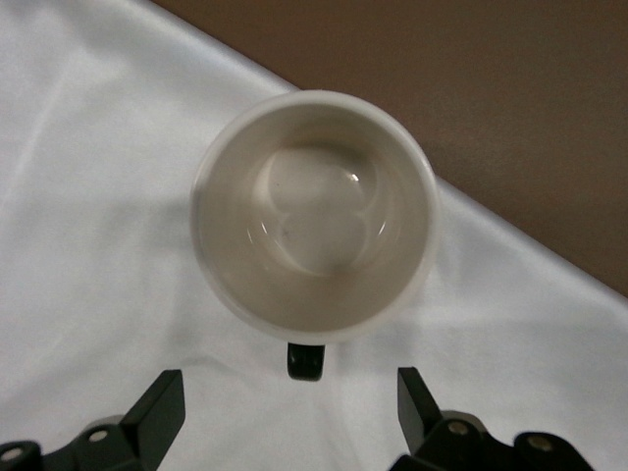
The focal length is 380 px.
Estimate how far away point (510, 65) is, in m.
0.209
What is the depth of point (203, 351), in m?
0.237
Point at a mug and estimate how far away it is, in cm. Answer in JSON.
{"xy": [315, 220], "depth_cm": 22.1}
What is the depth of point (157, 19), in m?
0.212
